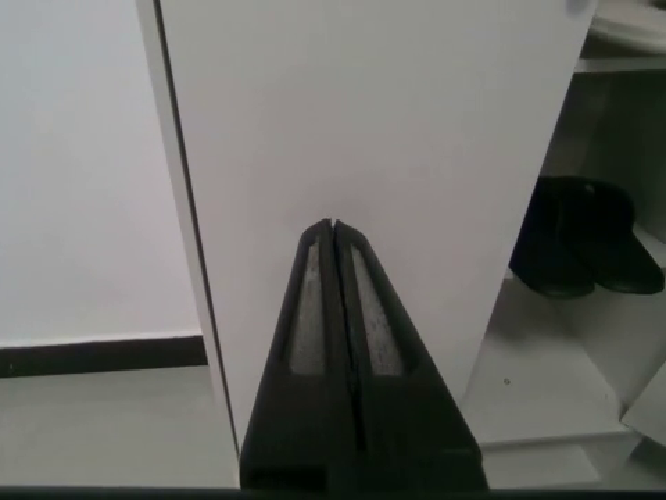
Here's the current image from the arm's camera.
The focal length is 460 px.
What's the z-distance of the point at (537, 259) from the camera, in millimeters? Roughly 531mm
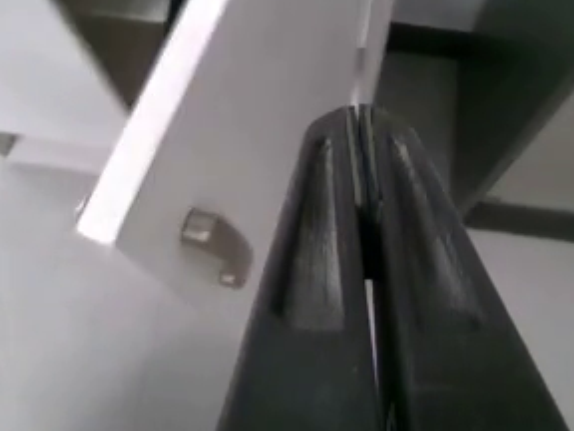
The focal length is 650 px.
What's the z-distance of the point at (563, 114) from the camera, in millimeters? Roughly 570mm
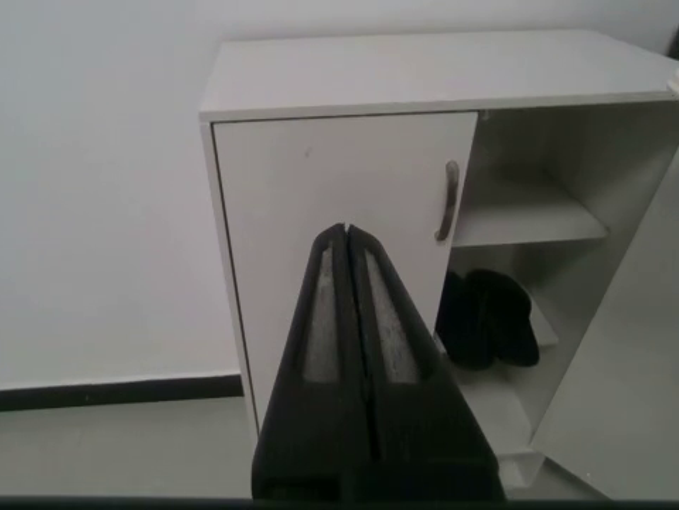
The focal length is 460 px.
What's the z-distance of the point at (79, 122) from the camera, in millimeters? Roughly 728mm
